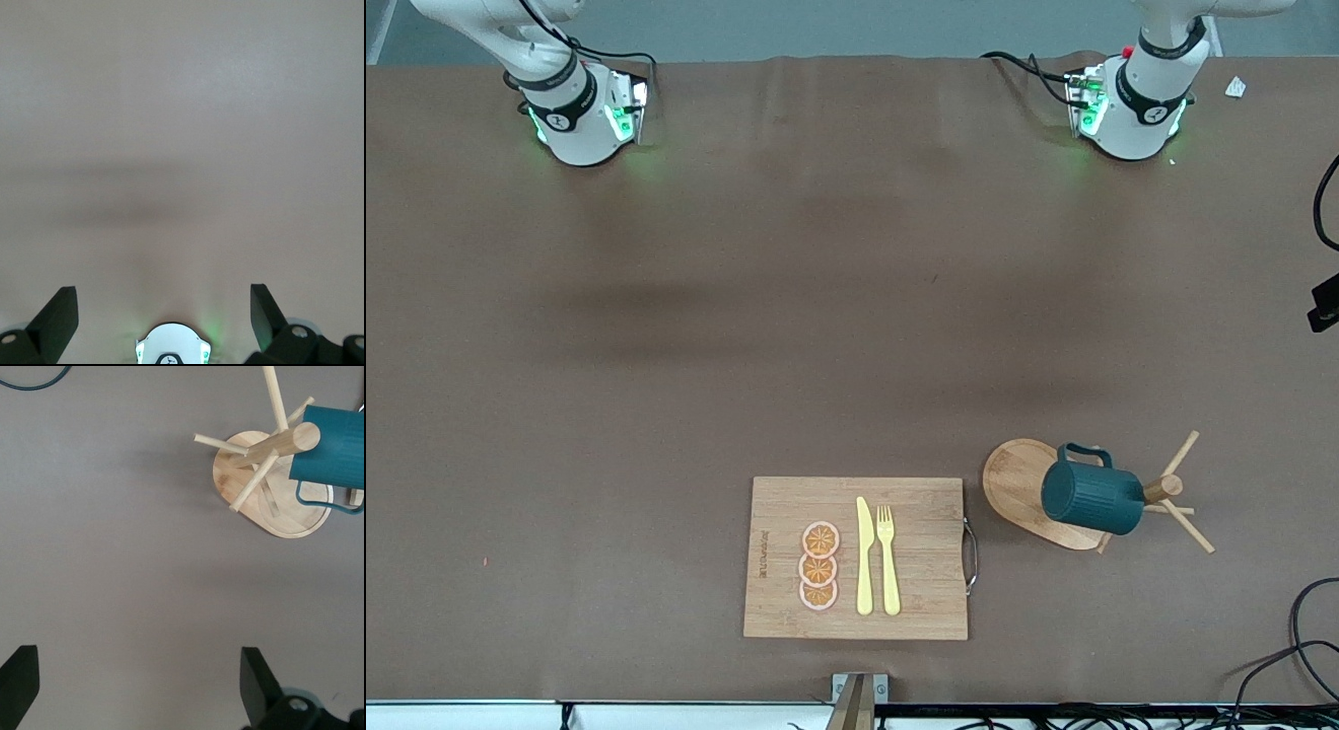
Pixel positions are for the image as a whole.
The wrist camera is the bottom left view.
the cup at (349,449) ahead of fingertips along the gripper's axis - 0.18 m.
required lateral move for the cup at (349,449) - Right.
